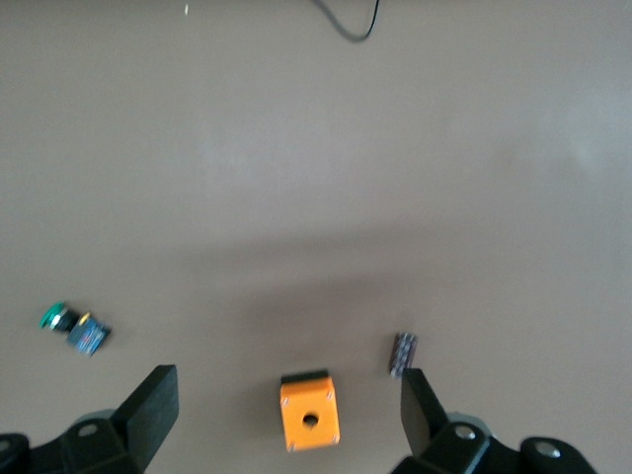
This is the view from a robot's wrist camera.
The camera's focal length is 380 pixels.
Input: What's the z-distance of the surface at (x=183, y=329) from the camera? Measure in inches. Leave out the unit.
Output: 21.4
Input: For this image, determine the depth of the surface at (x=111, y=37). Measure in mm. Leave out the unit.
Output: 489
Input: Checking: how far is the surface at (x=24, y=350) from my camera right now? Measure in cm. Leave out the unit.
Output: 52.5
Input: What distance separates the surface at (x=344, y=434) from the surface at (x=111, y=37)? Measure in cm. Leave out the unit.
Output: 65.2
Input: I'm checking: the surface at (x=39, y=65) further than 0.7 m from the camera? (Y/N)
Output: N
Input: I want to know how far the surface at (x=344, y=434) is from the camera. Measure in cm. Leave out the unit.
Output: 59.0
